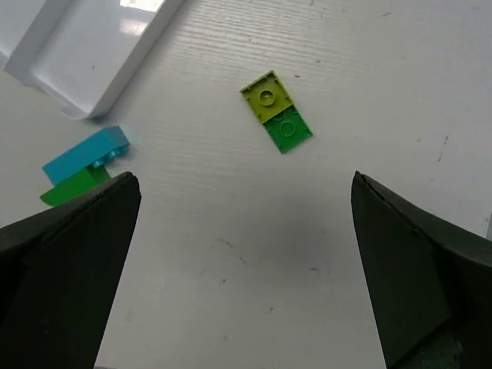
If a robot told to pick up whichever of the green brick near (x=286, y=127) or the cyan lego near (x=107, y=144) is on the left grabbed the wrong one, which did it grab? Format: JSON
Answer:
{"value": "the green brick"}
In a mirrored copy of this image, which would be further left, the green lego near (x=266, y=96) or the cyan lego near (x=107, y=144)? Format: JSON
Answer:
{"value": "the green lego"}
